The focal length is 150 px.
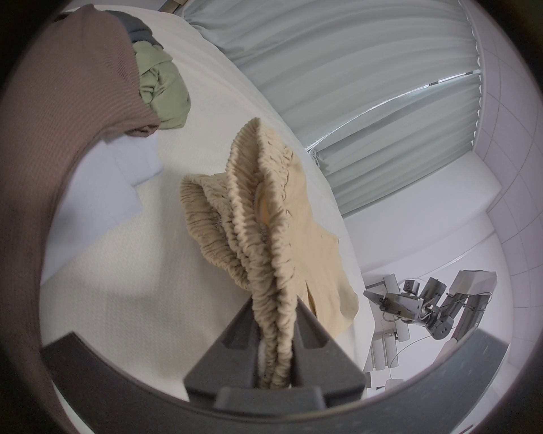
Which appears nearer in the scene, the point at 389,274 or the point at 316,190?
the point at 316,190

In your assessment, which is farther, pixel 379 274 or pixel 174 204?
pixel 379 274

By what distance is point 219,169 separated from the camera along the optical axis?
16.9 centimetres

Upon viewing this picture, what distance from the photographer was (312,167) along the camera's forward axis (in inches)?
38.43

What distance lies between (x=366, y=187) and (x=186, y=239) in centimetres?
202.1

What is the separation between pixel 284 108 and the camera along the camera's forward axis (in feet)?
3.078

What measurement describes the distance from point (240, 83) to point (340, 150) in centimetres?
109.0

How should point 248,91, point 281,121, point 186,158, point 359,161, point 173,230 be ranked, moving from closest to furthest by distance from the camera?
point 173,230 → point 186,158 → point 248,91 → point 281,121 → point 359,161

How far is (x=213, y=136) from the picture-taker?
0.183 m

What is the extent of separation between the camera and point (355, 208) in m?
1.969

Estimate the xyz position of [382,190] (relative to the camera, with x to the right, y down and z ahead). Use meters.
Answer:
(1.501, -0.355, 1.669)

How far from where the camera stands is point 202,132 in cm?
16.8

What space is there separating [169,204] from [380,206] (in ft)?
7.806

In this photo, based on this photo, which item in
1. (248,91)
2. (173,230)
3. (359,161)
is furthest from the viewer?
(359,161)

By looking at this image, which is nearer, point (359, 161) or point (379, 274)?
point (359, 161)

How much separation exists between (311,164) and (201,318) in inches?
40.85

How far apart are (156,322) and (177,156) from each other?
0.142 m

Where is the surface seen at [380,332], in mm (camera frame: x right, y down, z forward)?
(1726, 1817, 1581)

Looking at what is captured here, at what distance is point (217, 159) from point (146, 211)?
0.115m

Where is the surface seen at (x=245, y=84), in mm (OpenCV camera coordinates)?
(-121, -627, 540)

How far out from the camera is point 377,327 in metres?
1.643

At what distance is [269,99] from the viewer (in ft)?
2.876

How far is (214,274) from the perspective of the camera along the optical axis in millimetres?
113
